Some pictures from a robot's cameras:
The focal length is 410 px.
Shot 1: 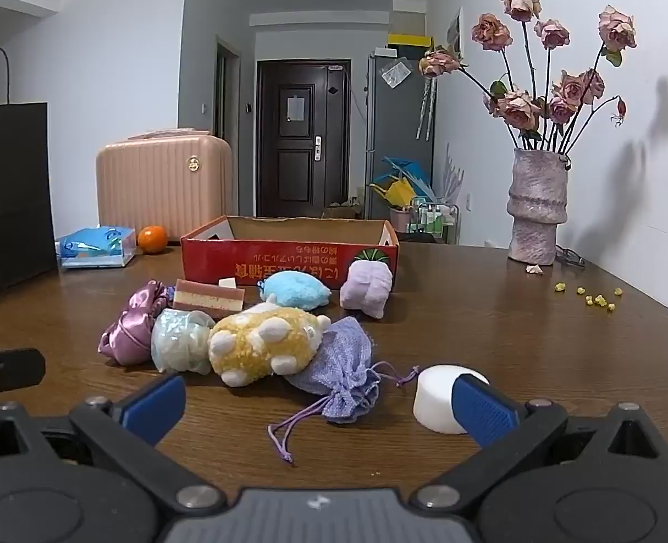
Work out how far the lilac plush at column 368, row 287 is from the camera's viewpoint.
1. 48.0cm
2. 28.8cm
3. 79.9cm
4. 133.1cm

1.

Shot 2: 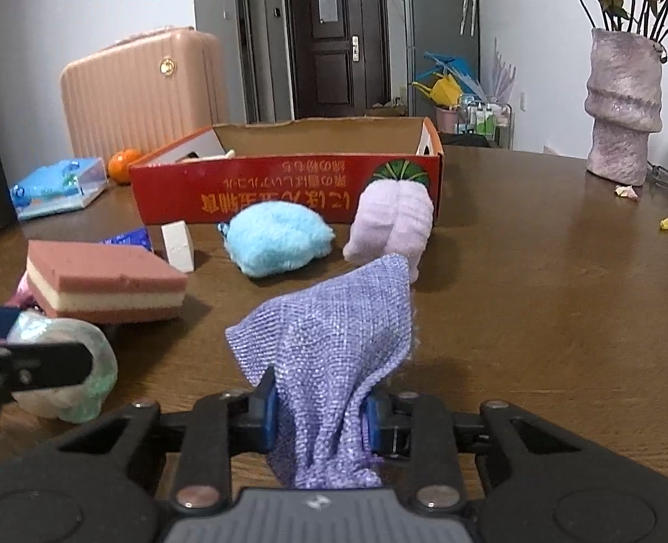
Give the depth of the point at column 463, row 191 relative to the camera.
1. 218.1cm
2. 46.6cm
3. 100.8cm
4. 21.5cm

2.

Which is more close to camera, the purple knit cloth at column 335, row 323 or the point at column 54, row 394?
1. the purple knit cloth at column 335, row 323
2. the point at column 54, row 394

1.

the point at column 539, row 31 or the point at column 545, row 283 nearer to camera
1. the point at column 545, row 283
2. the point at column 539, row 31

1.

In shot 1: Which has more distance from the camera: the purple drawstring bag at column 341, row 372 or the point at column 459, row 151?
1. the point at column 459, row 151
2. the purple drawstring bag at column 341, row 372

1.

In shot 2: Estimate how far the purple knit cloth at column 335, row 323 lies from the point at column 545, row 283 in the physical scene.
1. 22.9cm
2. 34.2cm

1.

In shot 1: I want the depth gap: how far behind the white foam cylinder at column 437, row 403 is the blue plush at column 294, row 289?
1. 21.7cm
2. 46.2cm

1.

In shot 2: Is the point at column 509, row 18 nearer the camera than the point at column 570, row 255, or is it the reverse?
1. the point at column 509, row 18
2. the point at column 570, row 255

2.

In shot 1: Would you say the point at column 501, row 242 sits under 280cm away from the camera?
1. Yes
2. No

1.

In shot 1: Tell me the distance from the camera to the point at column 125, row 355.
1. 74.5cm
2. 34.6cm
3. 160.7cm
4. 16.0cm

2.

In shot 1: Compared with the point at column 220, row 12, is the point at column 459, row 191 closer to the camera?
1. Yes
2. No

1.

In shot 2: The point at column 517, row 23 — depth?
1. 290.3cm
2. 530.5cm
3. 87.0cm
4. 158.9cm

4.

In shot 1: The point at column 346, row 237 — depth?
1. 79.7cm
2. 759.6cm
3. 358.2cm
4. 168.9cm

1.

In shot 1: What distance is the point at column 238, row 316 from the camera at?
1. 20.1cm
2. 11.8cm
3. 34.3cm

3.

